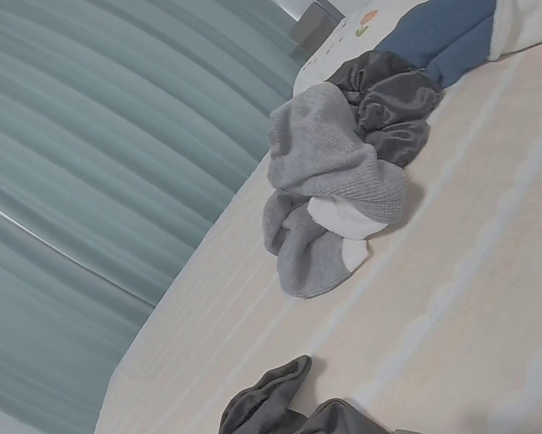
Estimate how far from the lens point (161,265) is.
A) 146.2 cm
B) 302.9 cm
A
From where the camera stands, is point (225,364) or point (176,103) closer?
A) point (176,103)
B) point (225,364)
B
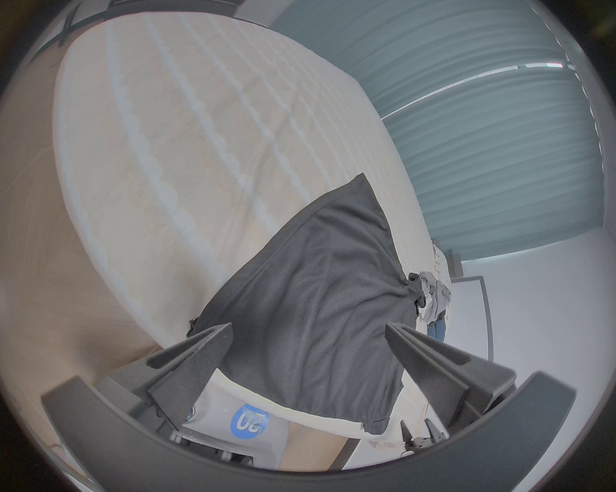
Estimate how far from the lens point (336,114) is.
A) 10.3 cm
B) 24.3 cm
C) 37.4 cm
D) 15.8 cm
C
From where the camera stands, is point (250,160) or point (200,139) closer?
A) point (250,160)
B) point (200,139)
B
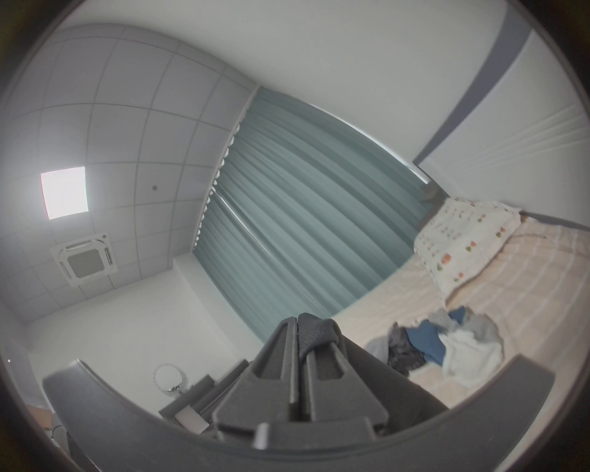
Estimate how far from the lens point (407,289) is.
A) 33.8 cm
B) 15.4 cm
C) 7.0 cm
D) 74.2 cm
D
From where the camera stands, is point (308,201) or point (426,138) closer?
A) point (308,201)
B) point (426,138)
B
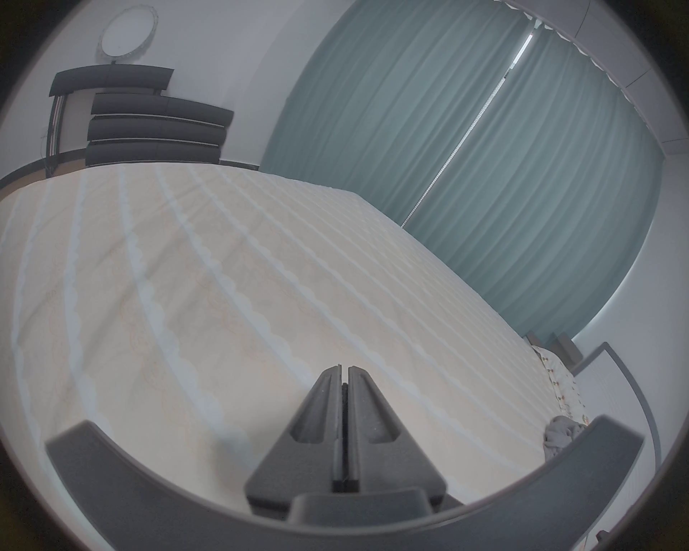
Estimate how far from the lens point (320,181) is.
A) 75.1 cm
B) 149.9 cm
B
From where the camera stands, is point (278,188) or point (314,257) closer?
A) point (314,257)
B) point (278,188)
A
